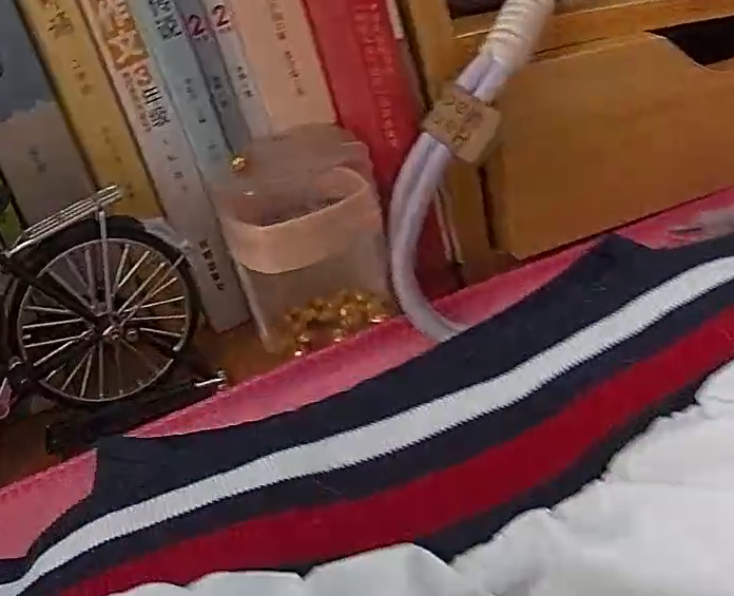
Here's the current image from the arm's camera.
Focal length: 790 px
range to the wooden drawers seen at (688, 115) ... 10.9 inches
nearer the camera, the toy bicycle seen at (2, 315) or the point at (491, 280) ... the toy bicycle seen at (2, 315)
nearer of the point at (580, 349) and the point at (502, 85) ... the point at (580, 349)
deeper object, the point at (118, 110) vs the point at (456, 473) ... the point at (118, 110)
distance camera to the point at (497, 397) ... 7.4 inches
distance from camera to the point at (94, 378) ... 10.0 inches
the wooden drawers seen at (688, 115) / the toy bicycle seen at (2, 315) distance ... 10.0 inches
